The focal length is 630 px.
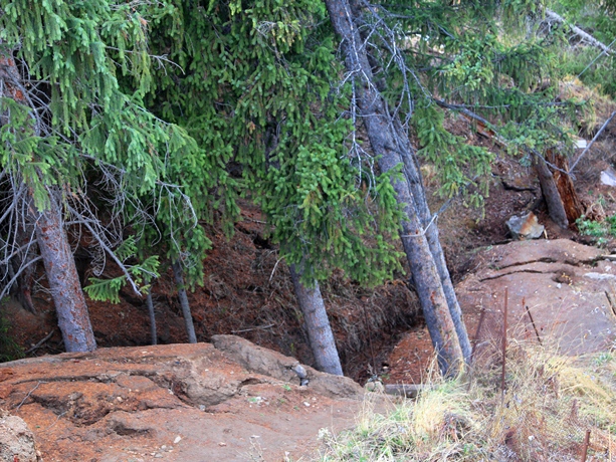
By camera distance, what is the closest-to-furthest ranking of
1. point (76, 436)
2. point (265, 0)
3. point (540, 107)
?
point (76, 436) < point (265, 0) < point (540, 107)

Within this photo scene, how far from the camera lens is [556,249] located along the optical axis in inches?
547

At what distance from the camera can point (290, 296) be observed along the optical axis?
1155 cm

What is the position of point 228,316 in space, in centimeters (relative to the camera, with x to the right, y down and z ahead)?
(-139, 151, 1102)

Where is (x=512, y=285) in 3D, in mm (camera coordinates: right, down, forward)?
(4084, 1092, 12691)

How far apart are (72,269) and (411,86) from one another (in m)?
5.05

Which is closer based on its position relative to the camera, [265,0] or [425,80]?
[265,0]

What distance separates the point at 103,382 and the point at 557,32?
7.17m

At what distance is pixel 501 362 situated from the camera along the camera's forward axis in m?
6.50

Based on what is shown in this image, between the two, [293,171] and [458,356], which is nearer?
[293,171]

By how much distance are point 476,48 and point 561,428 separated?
4.72m

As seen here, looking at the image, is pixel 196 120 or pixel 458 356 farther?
pixel 458 356

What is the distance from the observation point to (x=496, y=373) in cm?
659

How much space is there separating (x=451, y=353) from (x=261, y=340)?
3.37m

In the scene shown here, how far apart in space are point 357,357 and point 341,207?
4982 millimetres

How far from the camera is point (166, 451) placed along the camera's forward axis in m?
5.24

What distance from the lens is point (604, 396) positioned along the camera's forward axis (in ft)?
22.5

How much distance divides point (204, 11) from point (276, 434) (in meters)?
4.90

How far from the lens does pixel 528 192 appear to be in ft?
55.8

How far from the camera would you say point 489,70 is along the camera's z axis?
8119mm

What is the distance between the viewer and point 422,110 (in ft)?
28.2

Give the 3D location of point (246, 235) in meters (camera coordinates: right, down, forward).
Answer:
(-1.17, 0.09, 11.96)

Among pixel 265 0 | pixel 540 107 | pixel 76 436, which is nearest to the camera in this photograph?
pixel 76 436
